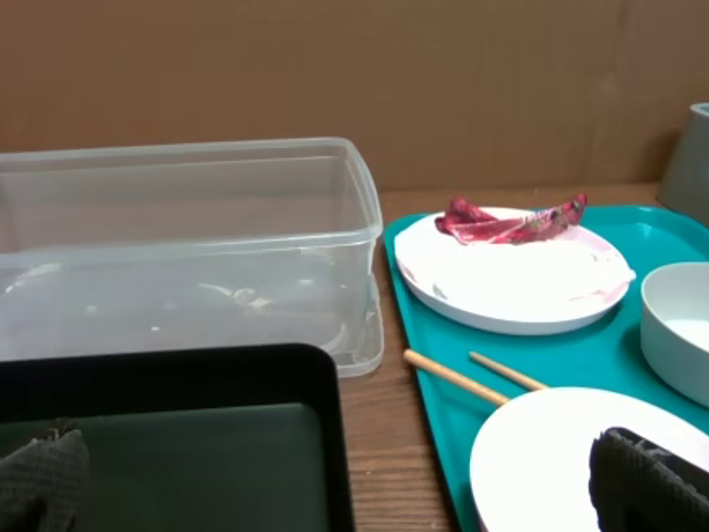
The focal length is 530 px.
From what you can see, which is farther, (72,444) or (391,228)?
(391,228)

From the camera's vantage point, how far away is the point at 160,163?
442 millimetres

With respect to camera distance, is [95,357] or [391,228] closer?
[95,357]

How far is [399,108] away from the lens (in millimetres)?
581

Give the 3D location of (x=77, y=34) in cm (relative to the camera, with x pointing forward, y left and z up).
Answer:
(52.8, 28.4, 23.7)

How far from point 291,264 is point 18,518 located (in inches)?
9.12

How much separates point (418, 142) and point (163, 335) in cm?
38.7

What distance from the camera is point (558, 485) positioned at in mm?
240

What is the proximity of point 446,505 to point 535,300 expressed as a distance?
0.194 m

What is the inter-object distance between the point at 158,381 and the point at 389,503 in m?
0.151

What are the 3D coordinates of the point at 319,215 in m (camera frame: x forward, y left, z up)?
(0.488, 0.033, 0.047)

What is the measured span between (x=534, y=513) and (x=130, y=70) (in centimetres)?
54.6

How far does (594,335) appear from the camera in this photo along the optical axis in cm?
38.2

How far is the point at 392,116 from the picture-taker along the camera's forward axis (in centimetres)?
58.5

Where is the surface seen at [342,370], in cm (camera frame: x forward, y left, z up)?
(34.6, 0.8, -6.8)

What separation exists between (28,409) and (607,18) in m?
0.617

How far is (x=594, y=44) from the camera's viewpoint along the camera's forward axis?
558 mm

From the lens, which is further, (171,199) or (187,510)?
(171,199)

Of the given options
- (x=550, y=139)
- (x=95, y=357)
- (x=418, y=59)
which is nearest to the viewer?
(x=95, y=357)

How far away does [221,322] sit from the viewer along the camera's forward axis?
1.043 feet

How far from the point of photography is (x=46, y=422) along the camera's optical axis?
12.38 inches

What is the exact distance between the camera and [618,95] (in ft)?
1.932

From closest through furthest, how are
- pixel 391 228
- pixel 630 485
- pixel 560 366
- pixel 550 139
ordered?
pixel 630 485, pixel 560 366, pixel 391 228, pixel 550 139
